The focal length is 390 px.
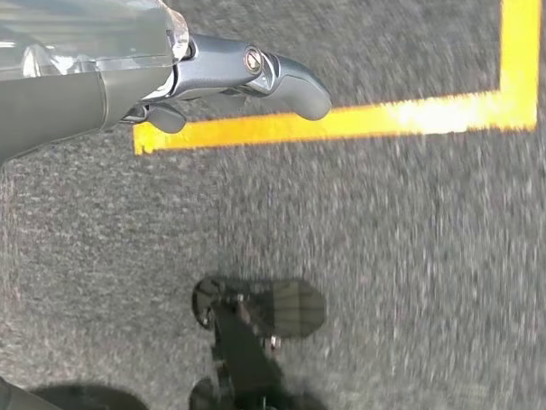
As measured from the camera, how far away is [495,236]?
1.477ft

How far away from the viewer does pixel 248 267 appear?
0.520 metres

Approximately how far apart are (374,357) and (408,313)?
0.068 metres

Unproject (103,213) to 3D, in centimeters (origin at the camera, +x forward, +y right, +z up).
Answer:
(56.9, -25.9, -1.3)

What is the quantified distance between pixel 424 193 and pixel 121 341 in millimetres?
475

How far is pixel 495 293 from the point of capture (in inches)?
17.85

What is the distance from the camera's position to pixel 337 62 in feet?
1.567

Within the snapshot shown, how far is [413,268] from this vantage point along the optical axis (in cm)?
47.2

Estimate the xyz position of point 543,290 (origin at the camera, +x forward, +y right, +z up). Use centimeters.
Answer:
(44.2, 28.6, -9.1)

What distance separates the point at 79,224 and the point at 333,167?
1.297 ft

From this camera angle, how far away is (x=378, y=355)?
0.487 m

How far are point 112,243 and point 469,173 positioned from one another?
0.483 metres

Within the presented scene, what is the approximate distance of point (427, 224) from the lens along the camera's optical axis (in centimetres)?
46.5

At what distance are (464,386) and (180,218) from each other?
40.3cm

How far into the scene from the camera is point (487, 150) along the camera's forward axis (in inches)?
17.59

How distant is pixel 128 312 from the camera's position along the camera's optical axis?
22.40 inches

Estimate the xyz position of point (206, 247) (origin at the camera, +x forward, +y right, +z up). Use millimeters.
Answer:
(532, -93, -59)

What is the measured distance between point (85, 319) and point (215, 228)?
273 mm
